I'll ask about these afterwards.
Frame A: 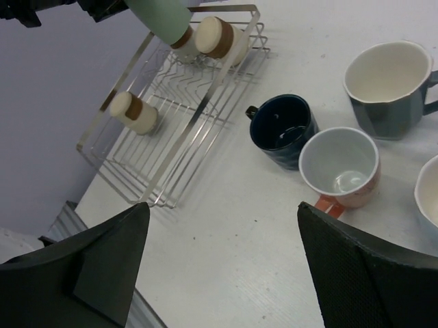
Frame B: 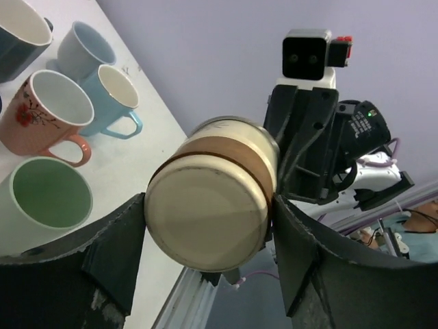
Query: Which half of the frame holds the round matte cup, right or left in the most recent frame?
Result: left
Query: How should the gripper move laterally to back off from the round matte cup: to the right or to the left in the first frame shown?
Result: left
